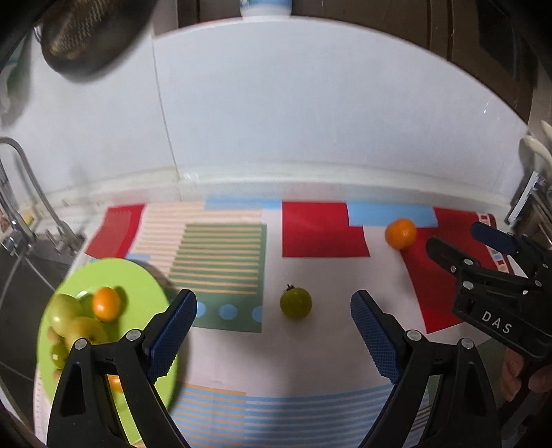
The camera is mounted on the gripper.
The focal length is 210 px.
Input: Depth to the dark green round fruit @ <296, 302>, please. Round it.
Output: 18 centimetres
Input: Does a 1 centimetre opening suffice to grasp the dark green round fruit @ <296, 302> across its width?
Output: no
